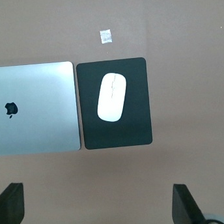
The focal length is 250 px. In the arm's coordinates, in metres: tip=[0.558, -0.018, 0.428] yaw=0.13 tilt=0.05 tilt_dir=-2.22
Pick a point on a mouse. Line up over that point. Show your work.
Mouse: pixel (112, 97)
Spot straight below the gripper: (116, 99)
Error right in the image ≈ -0.008 m
Error up in the image ≈ 0.004 m
Image right, in the arm's axes = (cos(yaw), sin(yaw)) = (cos(0.13), sin(0.13)) = (0.992, 0.130)
Image up, in the arm's axes = (-sin(yaw), cos(yaw)) = (-0.130, 0.992)
Move = error right × image right + error up × image up = -0.008 × (0.992, 0.130) + 0.004 × (-0.130, 0.992) = (-0.008, 0.003) m
New position = tip + move = (0.558, -0.018) + (-0.008, 0.003) = (0.550, -0.015) m
Length of the move = √((-0.008)² + 0.003²) = 0.009 m
Lined up before the move (within 0.02 m)? 0.009 < 0.02, so yes
